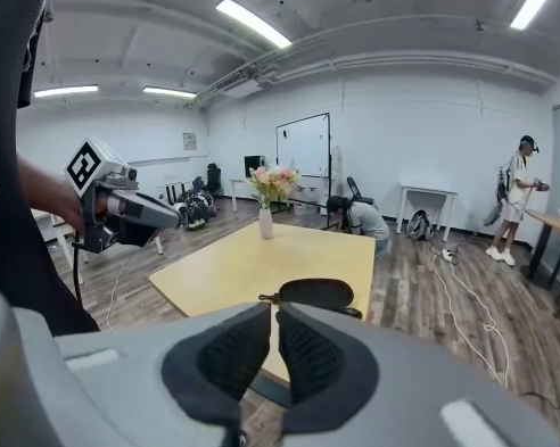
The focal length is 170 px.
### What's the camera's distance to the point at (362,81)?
2.5 m

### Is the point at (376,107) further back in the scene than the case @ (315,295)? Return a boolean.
true

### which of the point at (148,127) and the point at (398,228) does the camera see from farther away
the point at (148,127)

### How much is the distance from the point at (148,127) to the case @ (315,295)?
5.9 m

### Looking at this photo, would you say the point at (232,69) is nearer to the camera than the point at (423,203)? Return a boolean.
false

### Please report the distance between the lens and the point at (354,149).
3.0 m

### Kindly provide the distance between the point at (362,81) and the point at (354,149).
1.4 m

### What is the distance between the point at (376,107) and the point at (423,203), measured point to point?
1.9 m

